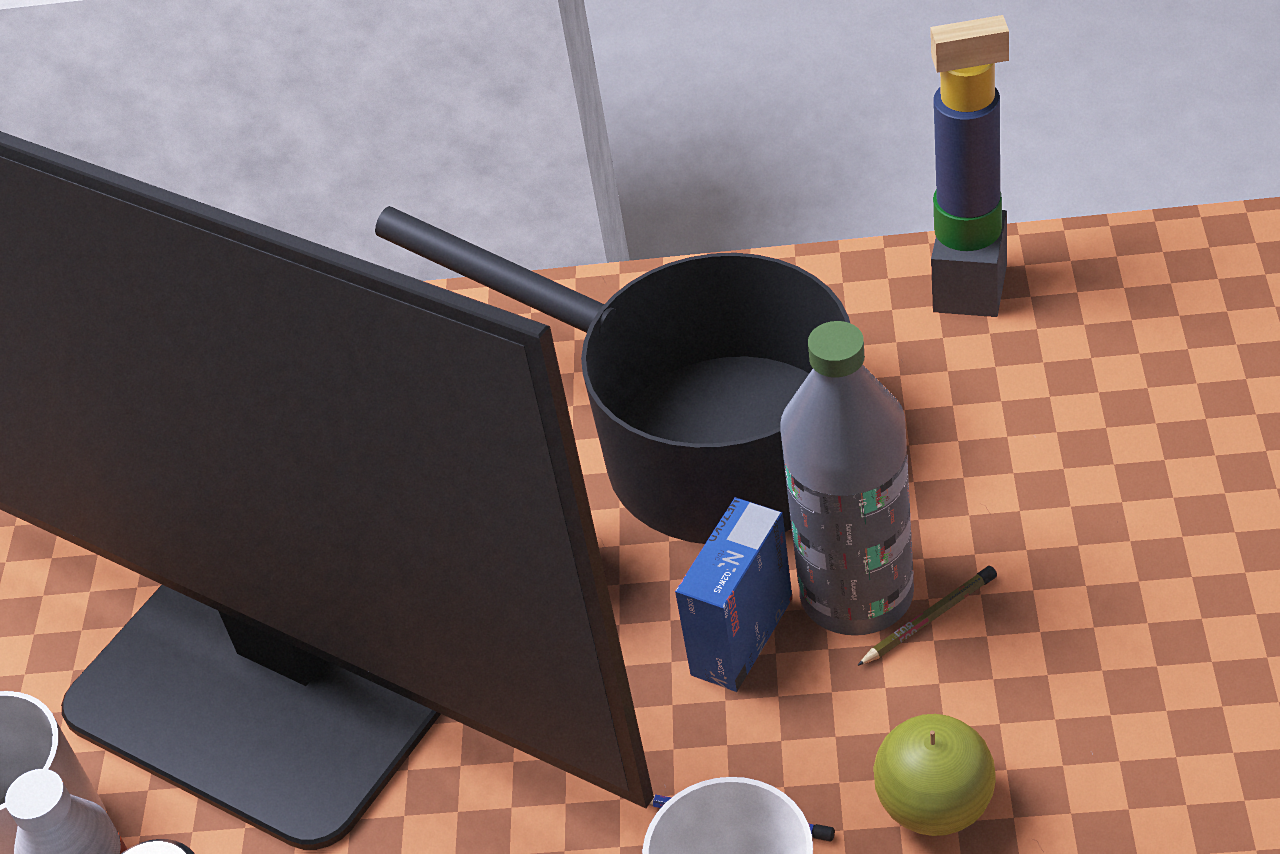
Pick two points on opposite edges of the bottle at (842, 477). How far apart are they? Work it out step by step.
Real span ≈ 6.8 cm
Edge pixels: (786, 483), (907, 472)
Span in pixels = sqrt((907 - 786)^2 + (483 - 472)^2) = 121 px
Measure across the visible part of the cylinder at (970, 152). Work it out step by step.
Real span ≈ 4.1 cm
Edge pixels: (935, 152), (999, 152)
Span in pixels = 999 - 935 = 64 px
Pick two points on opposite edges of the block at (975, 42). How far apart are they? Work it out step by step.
Real span ≈ 4.8 cm
Edge pixels: (931, 50), (1008, 37)
Span in pixels = sqrt((1008 - 931)^2 + (50 - 37)^2) = 78 px
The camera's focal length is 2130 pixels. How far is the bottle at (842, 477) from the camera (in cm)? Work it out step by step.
Depth = focal length * real span / span in pixels = 2130 * 6.8 / 121 = 119.7 cm
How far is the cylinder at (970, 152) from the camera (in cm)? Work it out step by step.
Depth = focal length * real span / span in pixels = 2130 * 4.1 / 64 = 136.5 cm
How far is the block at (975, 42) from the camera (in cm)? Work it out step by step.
Depth = focal length * real span / span in pixels = 2130 * 4.8 / 78 = 131.1 cm
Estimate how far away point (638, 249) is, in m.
2.915
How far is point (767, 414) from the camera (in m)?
1.408
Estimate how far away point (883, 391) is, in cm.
117.8
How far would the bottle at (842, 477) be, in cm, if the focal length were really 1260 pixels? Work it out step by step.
Depth = focal length * real span / span in pixels = 1260 * 6.8 / 121 = 70.8 cm
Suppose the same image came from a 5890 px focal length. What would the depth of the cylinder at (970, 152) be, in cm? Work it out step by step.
Depth = focal length * real span / span in pixels = 5890 * 4.1 / 64 = 377.3 cm
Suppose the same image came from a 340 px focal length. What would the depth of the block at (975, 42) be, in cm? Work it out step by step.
Depth = focal length * real span / span in pixels = 340 * 4.8 / 78 = 20.9 cm
